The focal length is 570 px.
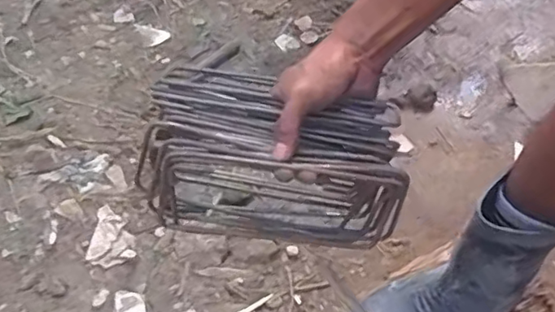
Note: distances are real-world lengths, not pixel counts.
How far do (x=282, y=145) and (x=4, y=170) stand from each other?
59.2 centimetres

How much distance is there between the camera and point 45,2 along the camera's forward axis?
1.147 m

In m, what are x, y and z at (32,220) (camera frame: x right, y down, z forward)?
(-0.351, 0.093, 0.822)

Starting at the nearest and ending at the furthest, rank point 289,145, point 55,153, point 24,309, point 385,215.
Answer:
point 289,145, point 385,215, point 24,309, point 55,153

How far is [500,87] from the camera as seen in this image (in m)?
1.074

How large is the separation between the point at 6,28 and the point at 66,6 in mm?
122

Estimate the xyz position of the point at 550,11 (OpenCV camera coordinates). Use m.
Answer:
(0.601, -0.318, 1.263)

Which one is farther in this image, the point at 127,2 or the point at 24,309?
the point at 127,2

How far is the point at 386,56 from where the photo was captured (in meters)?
0.470

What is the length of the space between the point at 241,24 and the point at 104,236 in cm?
52.6

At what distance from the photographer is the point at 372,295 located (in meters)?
0.754

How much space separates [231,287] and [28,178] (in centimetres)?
35.4

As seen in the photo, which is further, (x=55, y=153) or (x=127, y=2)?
(x=127, y=2)

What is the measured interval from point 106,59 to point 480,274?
2.467ft

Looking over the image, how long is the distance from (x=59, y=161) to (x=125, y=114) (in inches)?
5.44

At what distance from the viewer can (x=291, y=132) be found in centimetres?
45.1

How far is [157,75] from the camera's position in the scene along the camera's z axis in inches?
41.20

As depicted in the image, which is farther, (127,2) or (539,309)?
(127,2)

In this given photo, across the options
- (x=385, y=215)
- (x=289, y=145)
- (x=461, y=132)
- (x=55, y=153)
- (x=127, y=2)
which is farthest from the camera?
(x=127, y=2)

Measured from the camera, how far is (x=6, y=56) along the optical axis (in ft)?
3.405

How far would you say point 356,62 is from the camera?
46.4cm

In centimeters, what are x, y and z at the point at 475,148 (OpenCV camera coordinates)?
(33.7, -1.3, 97.7)

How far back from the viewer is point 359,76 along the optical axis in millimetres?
475
